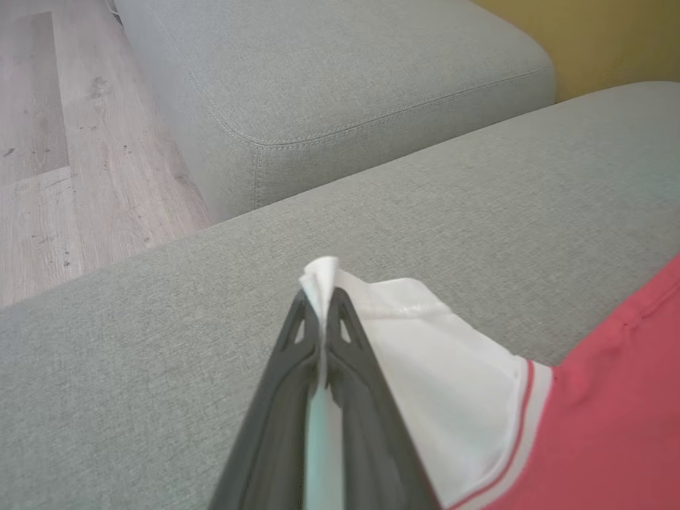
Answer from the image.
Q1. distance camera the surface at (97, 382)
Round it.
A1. 18 cm.

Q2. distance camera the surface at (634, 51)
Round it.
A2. 54 cm.

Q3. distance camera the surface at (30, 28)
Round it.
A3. 134 cm.

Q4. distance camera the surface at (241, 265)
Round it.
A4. 24 cm.

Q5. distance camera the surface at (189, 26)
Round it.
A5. 53 cm.

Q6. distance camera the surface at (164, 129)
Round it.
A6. 95 cm.

